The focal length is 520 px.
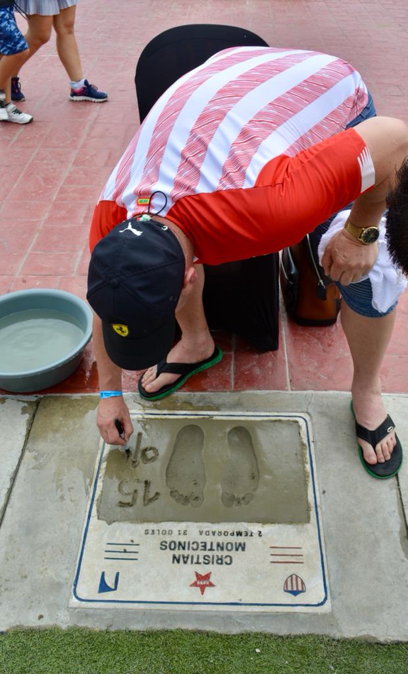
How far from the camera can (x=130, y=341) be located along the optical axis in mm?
1287

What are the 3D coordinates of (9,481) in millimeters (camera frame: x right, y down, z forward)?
(-683, 508, 1813)

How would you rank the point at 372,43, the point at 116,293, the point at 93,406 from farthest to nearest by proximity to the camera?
the point at 372,43
the point at 93,406
the point at 116,293

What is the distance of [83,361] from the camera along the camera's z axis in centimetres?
224

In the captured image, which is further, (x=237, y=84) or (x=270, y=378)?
(x=270, y=378)

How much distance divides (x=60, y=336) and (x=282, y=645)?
1.45 m

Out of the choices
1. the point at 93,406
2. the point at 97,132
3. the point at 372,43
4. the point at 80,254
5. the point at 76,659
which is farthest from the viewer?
the point at 372,43

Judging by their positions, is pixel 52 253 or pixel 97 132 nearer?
pixel 52 253

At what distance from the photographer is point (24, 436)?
195 centimetres

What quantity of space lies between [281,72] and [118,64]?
3.98 meters

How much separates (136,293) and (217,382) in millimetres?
1010

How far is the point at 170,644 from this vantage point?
4.78ft

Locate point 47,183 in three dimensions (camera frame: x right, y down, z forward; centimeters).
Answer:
(-101, -99, 333)

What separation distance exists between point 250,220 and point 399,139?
50 cm

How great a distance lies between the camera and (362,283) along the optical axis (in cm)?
161

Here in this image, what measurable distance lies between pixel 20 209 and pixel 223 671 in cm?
267

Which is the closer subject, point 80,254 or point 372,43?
point 80,254

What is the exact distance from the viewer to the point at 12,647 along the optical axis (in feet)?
4.78

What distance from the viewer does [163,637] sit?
4.82ft

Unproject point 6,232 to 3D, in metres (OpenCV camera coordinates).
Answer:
(-1.13, -0.60, 2.95)

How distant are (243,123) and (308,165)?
0.21 m

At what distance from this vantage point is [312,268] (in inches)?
83.7

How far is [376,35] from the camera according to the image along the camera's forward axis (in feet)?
17.7
